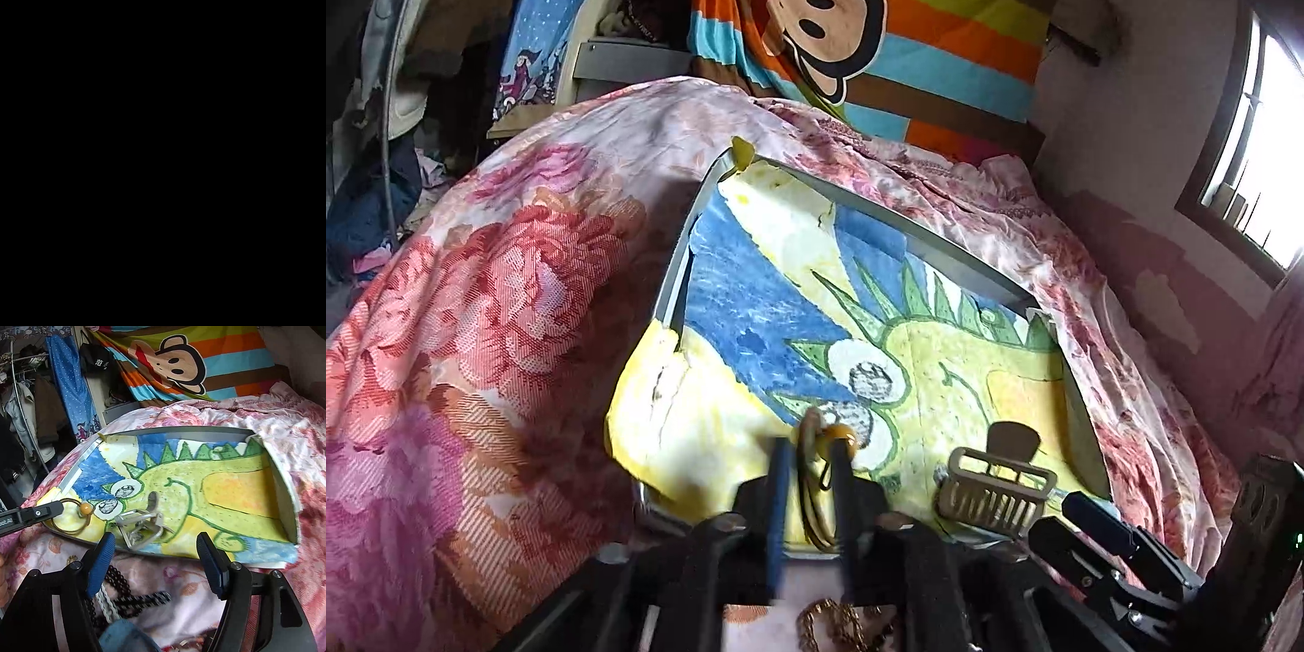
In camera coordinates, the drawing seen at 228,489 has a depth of 0.206 m.
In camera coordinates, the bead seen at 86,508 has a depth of 0.202 m.
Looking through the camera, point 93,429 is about 1.100 m away.
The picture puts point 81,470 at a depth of 0.284 m.
